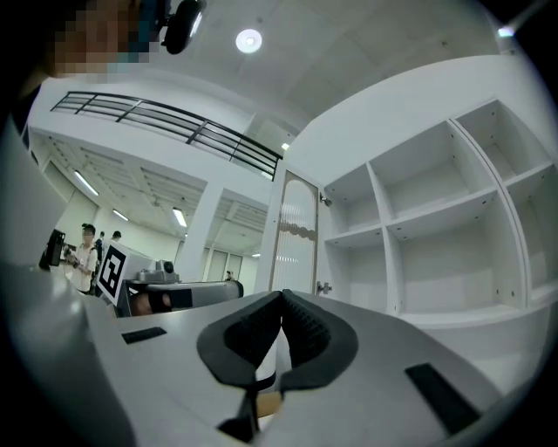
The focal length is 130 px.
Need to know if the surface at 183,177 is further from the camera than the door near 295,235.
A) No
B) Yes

B) Yes

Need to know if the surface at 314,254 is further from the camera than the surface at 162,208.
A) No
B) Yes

A) No

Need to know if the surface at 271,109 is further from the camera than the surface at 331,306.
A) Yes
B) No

A) Yes

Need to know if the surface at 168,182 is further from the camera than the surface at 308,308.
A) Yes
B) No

A) Yes

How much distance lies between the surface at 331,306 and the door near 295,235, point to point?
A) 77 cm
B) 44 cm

B) 44 cm

